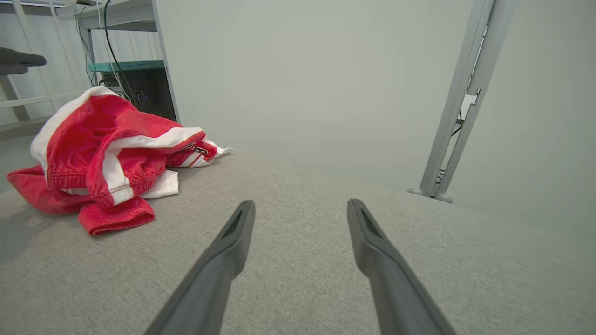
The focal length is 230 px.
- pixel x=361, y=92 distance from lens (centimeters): 59.6
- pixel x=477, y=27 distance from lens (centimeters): 44.3
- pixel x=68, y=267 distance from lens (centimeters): 20.7
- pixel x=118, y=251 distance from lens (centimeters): 22.3
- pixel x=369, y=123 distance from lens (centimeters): 61.5
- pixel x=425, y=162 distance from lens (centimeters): 58.9
